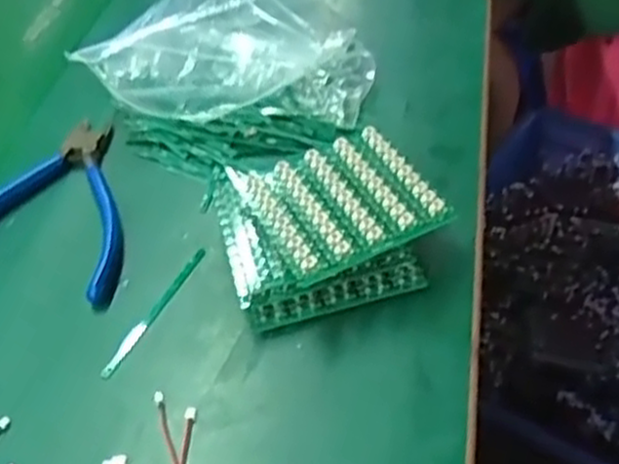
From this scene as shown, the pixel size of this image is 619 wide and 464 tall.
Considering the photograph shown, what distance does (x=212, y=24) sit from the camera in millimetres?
511

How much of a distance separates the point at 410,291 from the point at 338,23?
0.697 ft

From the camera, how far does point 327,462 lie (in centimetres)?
33.4

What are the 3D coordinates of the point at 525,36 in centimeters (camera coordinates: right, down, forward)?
(32.1, -29.0, 112.0)

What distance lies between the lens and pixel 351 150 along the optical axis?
415 mm

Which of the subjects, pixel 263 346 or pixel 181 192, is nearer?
pixel 263 346

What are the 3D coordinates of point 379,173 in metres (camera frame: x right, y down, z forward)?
(0.037, -0.031, 0.403)

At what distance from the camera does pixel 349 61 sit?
50.5cm

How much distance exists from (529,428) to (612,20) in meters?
0.638

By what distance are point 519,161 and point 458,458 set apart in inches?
28.39

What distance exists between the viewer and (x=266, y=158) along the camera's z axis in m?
0.466

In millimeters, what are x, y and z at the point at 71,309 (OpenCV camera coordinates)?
(-124, 40, 409)

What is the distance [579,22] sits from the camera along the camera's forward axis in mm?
1080

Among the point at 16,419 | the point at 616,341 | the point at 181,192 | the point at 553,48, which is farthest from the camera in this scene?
the point at 553,48

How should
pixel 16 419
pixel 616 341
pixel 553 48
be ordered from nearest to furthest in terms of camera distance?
pixel 16 419 → pixel 616 341 → pixel 553 48

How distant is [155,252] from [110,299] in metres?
0.040

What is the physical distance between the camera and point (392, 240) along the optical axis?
1.223 ft

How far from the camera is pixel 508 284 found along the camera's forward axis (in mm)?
864

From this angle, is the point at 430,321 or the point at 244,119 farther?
the point at 244,119

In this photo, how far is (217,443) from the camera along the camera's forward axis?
34.5 cm

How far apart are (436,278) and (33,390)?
20.3 centimetres

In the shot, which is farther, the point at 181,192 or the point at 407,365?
the point at 181,192

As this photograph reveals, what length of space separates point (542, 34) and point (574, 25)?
0.050m
